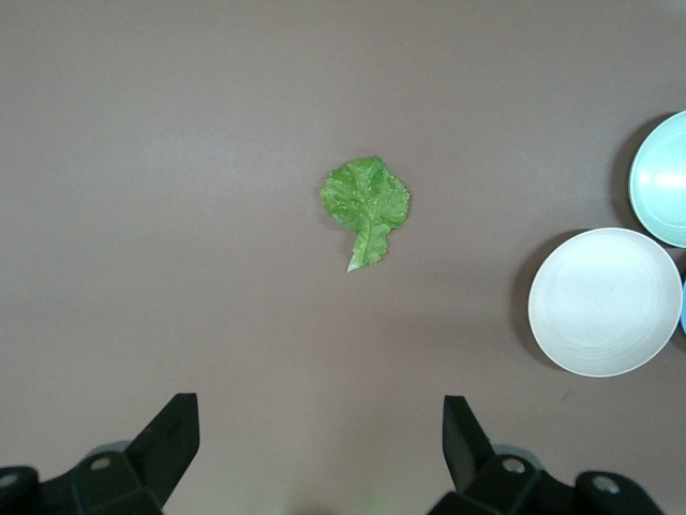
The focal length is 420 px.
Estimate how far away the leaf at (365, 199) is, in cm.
62.6
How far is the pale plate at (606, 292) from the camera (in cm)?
64.0
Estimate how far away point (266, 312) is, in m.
0.651
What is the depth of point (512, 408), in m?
0.662
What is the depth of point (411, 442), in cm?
67.4
